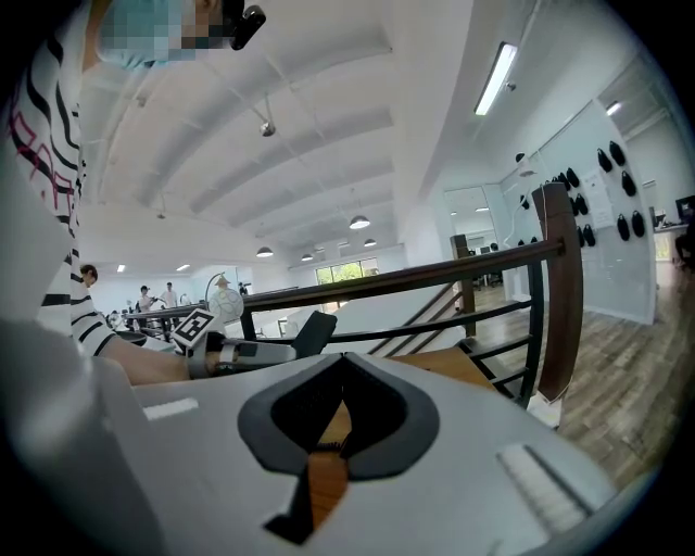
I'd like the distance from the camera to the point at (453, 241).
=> 5.9 feet
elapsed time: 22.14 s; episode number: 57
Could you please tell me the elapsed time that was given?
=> 22.14 s
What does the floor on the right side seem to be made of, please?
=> Wood or wood-look planks
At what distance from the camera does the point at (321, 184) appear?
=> 13.5 feet
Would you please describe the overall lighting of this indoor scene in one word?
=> Bright
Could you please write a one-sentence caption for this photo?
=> A fisheye view past a dark gripper shows a bright indoor workspace with a staircase railing and a person in a striped top.
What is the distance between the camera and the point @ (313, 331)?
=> 0.8 feet
